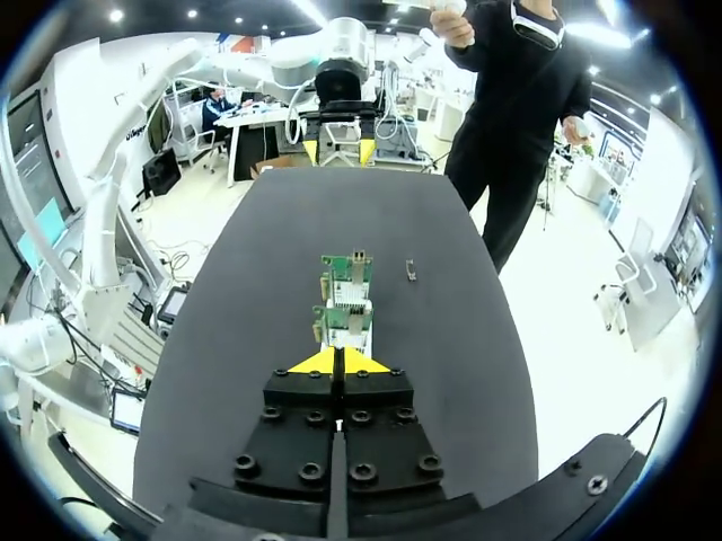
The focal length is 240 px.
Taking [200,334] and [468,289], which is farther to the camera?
[468,289]

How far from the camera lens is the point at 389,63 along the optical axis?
171.6cm

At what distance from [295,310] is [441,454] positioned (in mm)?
342

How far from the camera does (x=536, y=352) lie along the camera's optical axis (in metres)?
1.048

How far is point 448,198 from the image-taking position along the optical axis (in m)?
0.659

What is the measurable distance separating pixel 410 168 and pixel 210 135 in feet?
9.919

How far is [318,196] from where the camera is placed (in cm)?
65.9

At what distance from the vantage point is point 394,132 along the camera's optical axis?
7.151ft

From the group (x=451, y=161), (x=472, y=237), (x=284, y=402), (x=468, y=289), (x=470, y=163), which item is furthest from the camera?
(x=451, y=161)

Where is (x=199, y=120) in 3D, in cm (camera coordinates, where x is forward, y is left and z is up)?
(265.0, 228.3, 220.7)

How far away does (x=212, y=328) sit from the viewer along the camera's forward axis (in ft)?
1.242

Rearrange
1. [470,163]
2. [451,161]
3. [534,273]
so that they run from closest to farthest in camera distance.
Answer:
[470,163] → [451,161] → [534,273]

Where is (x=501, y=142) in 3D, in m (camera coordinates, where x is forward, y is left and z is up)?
(0.663, -0.567, 0.446)

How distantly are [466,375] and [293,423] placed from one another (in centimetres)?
35.6

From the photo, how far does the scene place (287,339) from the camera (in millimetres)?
372

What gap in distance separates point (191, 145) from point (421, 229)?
375.2cm

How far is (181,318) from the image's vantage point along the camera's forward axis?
1.267 feet

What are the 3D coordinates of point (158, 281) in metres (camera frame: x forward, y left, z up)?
(1.274, 1.313, -0.125)

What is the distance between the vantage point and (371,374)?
8.2cm

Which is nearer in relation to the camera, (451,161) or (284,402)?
(284,402)

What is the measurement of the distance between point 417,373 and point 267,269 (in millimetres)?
348

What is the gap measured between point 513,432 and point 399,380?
0.369 m
